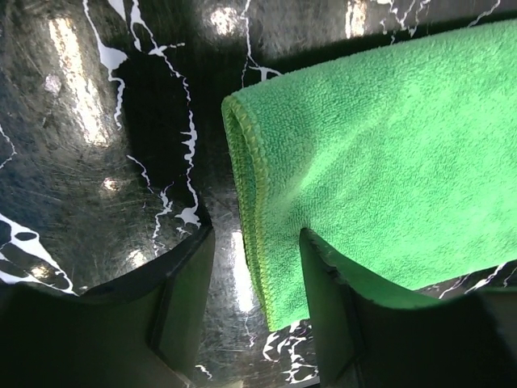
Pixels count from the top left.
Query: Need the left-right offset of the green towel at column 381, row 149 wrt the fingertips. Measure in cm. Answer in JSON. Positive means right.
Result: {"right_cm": 5}
